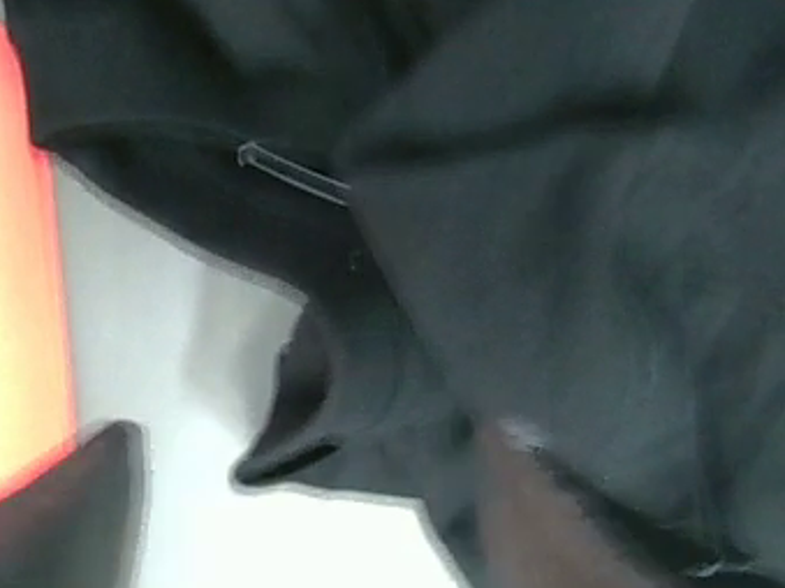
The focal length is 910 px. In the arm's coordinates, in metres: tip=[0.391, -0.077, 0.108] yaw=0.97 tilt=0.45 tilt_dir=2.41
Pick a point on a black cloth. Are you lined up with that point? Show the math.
Black cloth: at (605, 84)
Where the gripper would land: (294, 302)
Gap right in the image: about 0.059 m
Gap up in the image: about 0.048 m
Image right, in the arm's axes = (cos(yaw), sin(yaw)) = (cos(0.97), sin(0.97)) = (0.565, 0.825)
Image up, in the arm's axes = (-sin(yaw), cos(yaw)) = (-0.825, 0.565)
Move = gap right * image right + gap up * image up = 0.059 * (0.565, 0.825) + 0.048 * (-0.825, 0.565) = (-0.006, 0.076) m
New position = tip + move = (0.391, -0.077) + (-0.006, 0.076) = (0.385, -0.001) m
Distance to move = sqrt((-0.006)^2 + 0.076^2) = 0.076 m
Lined up (within 0.02 m)? 0.076 >= 0.02, so no
